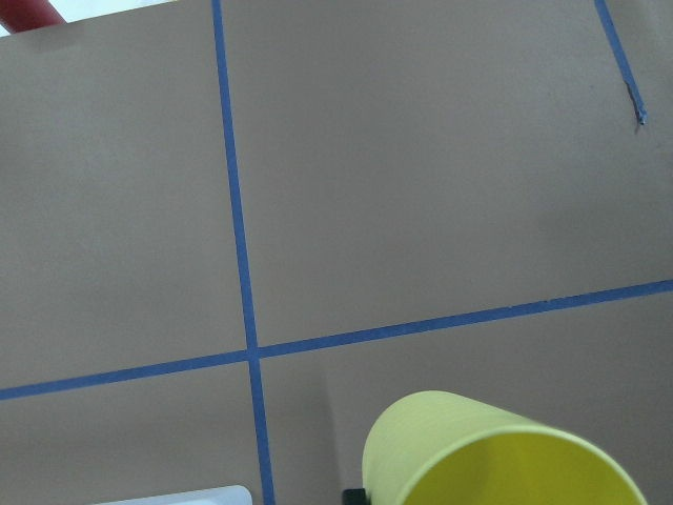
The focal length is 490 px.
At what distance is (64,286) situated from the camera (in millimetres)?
472

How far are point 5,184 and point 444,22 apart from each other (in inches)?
19.17

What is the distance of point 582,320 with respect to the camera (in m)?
0.424

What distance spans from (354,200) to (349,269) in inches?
2.70

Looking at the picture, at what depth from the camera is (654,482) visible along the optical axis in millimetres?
387

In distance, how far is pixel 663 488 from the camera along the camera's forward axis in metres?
0.386

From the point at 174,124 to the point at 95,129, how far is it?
8.6 cm

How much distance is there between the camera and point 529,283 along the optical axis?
17.16 inches

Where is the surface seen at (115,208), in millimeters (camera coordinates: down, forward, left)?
(-46, 489, 222)

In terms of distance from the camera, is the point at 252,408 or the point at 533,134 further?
the point at 533,134

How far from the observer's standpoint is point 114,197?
492 mm

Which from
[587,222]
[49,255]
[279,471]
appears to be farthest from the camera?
[49,255]

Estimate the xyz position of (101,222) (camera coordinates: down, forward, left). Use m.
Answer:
(-0.033, 0.486, 0.234)

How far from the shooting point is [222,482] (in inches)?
16.36

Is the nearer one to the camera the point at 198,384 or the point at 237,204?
the point at 198,384

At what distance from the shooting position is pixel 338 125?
0.492 m

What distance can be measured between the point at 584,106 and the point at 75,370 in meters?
0.543

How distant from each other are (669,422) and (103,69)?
640 mm

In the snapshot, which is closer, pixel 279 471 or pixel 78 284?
pixel 279 471

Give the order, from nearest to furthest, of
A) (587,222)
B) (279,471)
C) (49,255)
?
(279,471), (587,222), (49,255)

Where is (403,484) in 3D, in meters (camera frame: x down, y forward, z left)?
(0.067, 0.144, -0.020)

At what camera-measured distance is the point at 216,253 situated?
46.8cm

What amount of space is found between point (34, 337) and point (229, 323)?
7.44 inches
